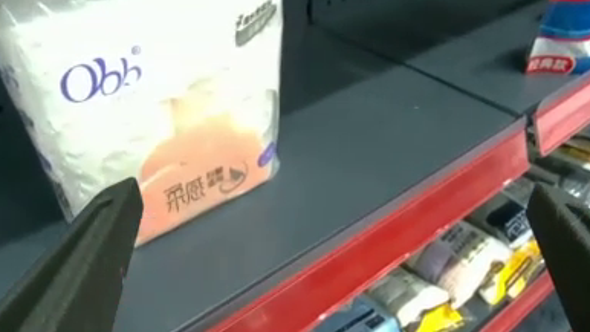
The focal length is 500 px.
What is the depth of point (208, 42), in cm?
28.2
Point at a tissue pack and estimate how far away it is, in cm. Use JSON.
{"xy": [141, 68], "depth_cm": 26.6}
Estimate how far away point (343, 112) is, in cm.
46.4
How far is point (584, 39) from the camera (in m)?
0.478
